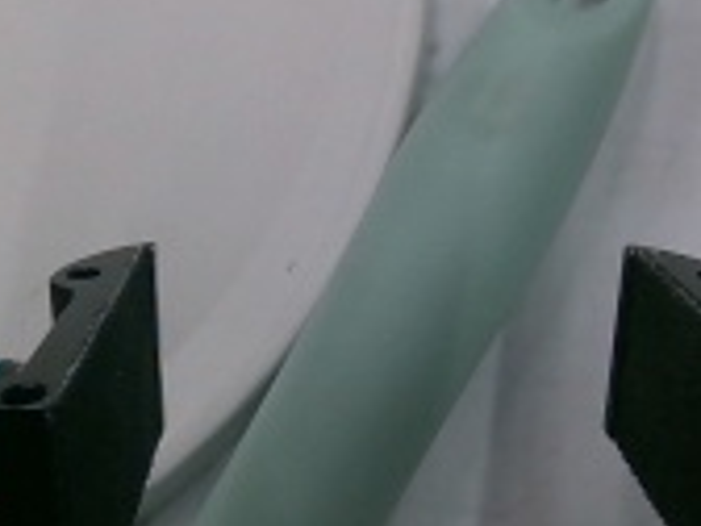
Could you estimate how far the mint-green whisk handle at (415,331) is from the camera? Use a full sentence. Don't guess: give "unknown" if it isn't shown.
=> From the lens, the mint-green whisk handle at (415,331) is about 4.8 inches away.
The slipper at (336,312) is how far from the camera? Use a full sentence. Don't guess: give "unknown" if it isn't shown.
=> unknown
How far back from the lens is the spot at pixel (319,498)? Use a full sentence.
=> From where the picture was taken, the spot at pixel (319,498) is about 4.6 inches away.
